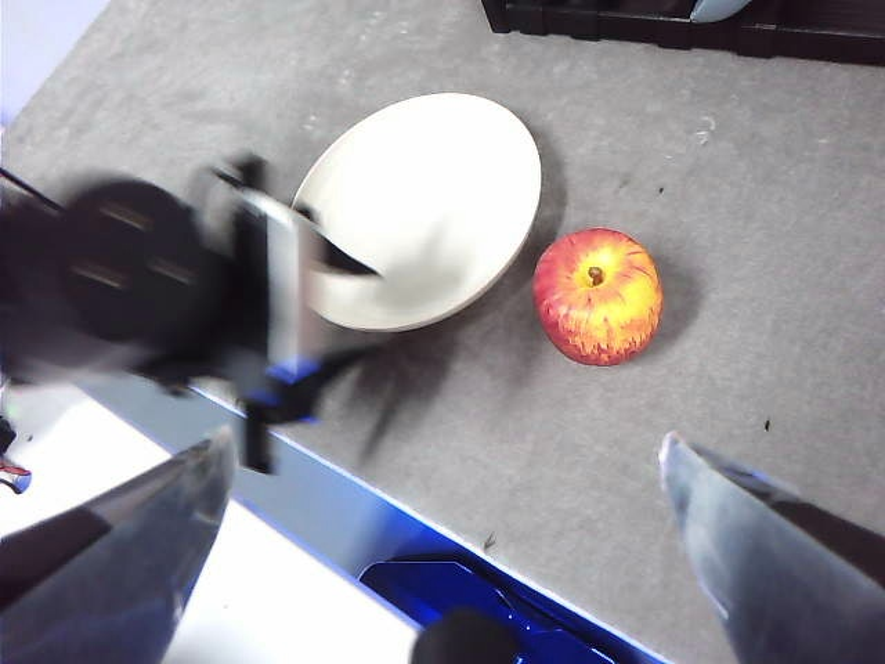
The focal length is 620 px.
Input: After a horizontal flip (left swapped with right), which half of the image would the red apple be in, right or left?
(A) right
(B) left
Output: B
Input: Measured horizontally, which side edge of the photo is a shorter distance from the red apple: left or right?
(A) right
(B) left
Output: A
